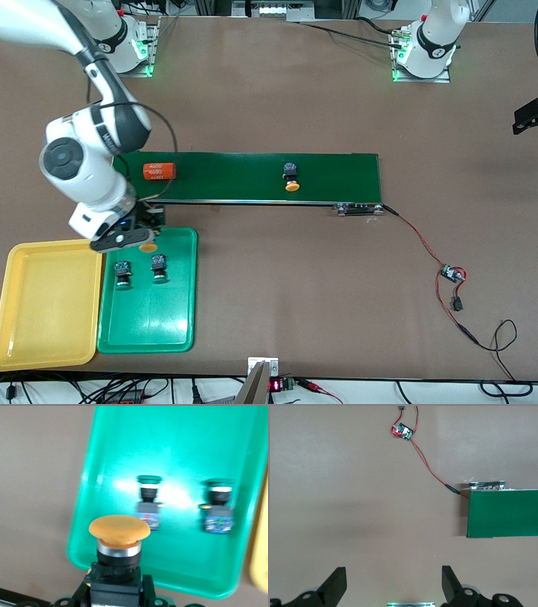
Tell me the distance from the camera to the shallow green plastic tray seen at x=121, y=455. Measure in cm. Answer in a sentence. The camera is 31.7 centimeters from the shallow green plastic tray seen at x=121, y=455.
Tell me the distance from the camera to the point at x=159, y=478. Measure in cm. Answer in a sentence. The camera is 29.5 centimeters from the point at x=159, y=478.
Tell me the distance from the camera to the round orange-yellow button cap seen at x=119, y=529. Measure in cm. Answer in a sentence. The camera is 13.2 centimeters from the round orange-yellow button cap seen at x=119, y=529.
Tell me the distance from the camera to the point at x=71, y=540. Measure in cm. Answer in a sentence. The camera is 29.7 centimeters from the point at x=71, y=540.
Tell me the distance from the camera to the point at x=28, y=506. Measure in cm. Answer in a sentence. The camera is 32.3 centimeters from the point at x=28, y=506.
Tell me the distance from the camera to the point at x=67, y=469. Measure in cm. Answer in a sentence. The camera is 32.0 centimeters from the point at x=67, y=469.
I'd like to know the distance between the point at x=67, y=469 and the shallow green plastic tray seen at x=121, y=455. Measure in cm. Tell me briefly. Around 8.7 centimeters.
Find the depth of the point at x=221, y=419. Measure in cm. Tell me briefly. 31.0 centimeters or so.
